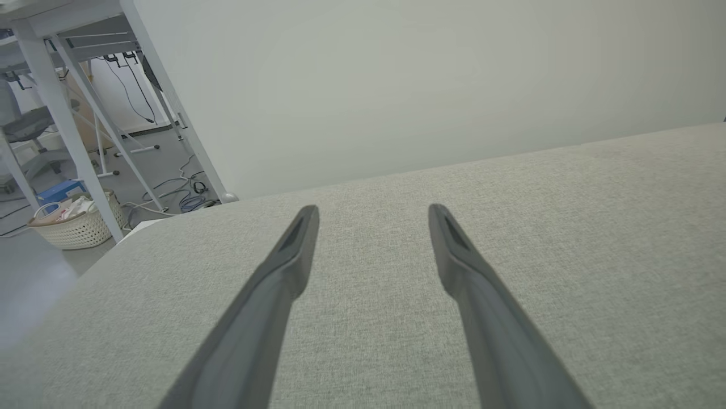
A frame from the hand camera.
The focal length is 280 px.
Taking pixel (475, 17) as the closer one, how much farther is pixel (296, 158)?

Approx. 17.4 cm

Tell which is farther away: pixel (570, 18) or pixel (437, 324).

Pixel (570, 18)

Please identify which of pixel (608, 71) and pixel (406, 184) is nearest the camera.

Pixel (406, 184)

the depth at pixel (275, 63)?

Approx. 53.1 cm

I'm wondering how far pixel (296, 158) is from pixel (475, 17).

Approx. 44.8 cm

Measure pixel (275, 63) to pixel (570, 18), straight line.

Approx. 53.4 cm

